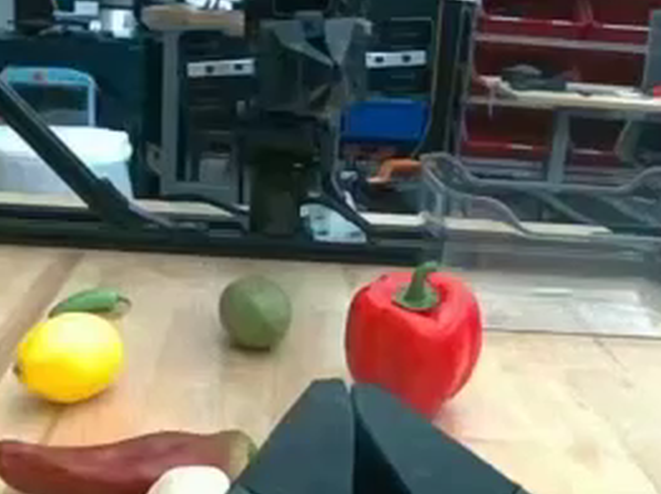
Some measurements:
Suppose the lemon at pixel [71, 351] slid a tiny bit left within the picture. Would its on-screen distance from the red pepper at pixel [412, 338] grow?
A) no
B) yes

B)

Looking from the camera, where would a wedge on the lemon stop it from drifting sideways into the red pepper at pixel [412, 338], right or left?
A) right
B) left

A)

